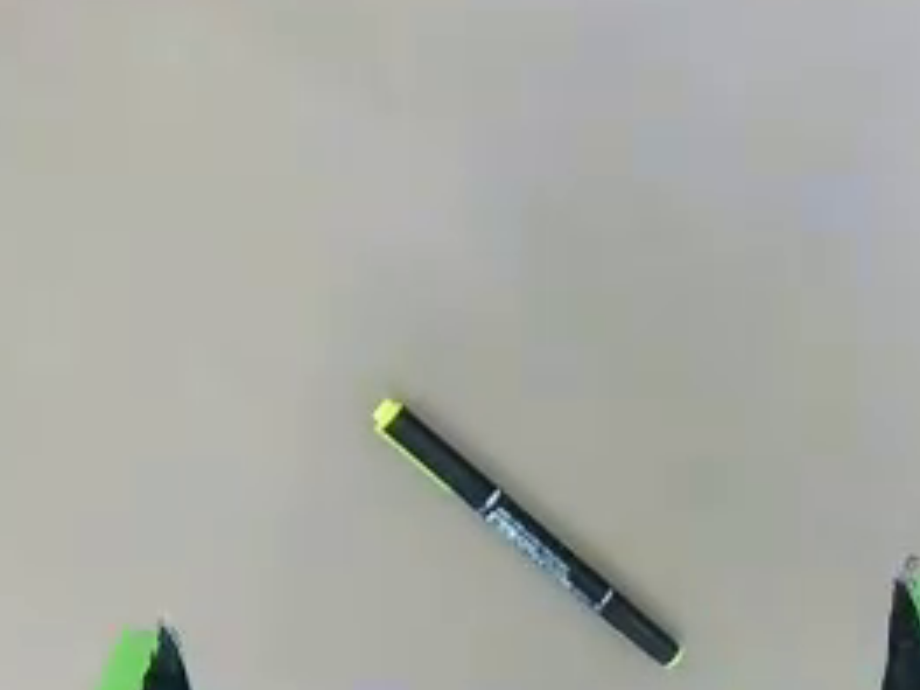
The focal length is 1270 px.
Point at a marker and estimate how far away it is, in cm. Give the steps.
Location: (390, 422)
Edge pixels: (379, 407), (675, 664)
Apparent size = √((675 - 379)² + (664 - 407)²) = 392 px
True size ≈ 13.5 cm
Distance from the camera = focal length × true size / apparent size = 1270 × 13.5 / 392 = 43.7 cm
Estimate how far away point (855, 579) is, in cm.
40.8
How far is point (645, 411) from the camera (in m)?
0.410
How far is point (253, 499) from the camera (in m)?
0.433
